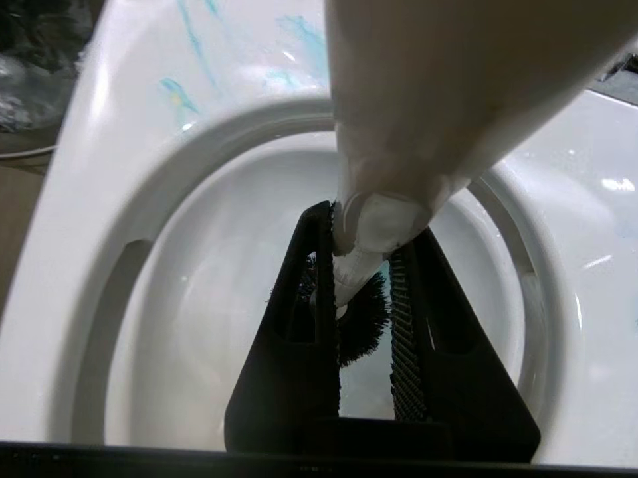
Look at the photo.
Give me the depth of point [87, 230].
26.0 centimetres
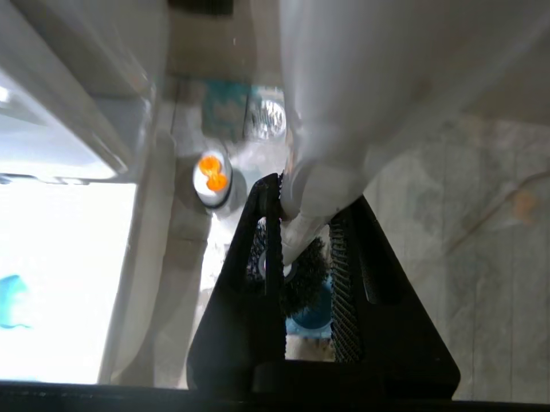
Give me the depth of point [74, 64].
25.2 centimetres
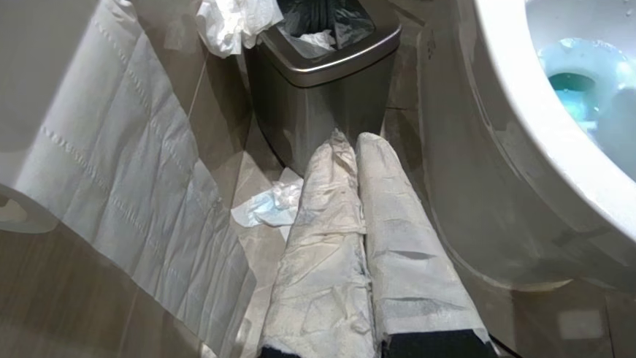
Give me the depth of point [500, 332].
74.8 centimetres
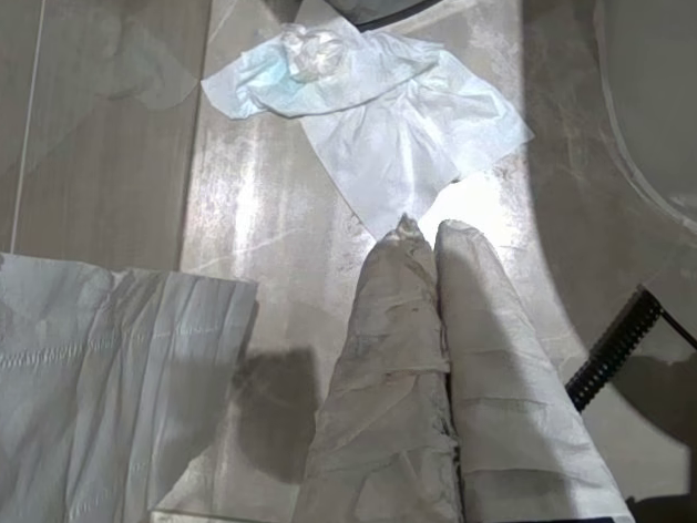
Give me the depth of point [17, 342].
16.5 centimetres
